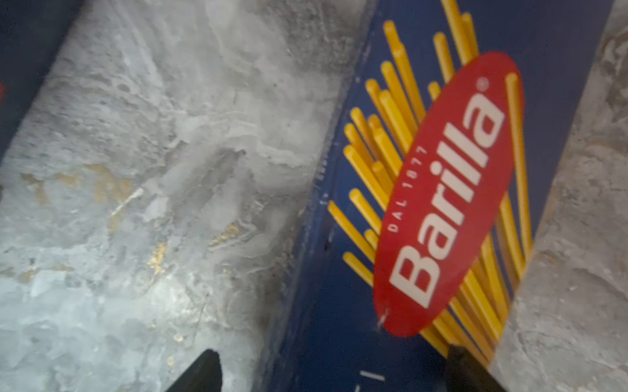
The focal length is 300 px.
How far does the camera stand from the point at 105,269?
0.387 ft

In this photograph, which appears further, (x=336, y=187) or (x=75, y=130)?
(x=75, y=130)

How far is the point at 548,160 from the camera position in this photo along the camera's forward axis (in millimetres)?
92

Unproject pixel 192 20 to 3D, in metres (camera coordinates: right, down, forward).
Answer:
(-0.043, -0.059, 0.112)

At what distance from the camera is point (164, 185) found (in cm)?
11.6

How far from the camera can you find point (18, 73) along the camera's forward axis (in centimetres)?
10.3

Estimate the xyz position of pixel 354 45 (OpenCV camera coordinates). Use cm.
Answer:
(1.6, -5.4, 11.3)

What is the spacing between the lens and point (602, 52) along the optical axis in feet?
0.378

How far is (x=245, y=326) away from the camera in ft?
0.396

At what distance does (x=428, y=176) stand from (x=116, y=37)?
118mm

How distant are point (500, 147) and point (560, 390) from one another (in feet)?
0.383

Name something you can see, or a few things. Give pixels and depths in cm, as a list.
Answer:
- slim blue Barilla pack (447,192): 8.8 cm

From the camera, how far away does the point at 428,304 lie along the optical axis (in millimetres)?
89

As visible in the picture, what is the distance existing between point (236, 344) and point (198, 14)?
0.386 ft

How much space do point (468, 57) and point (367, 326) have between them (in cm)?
8.1

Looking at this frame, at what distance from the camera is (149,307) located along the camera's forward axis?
12.0 cm

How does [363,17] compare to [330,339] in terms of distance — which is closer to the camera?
[330,339]
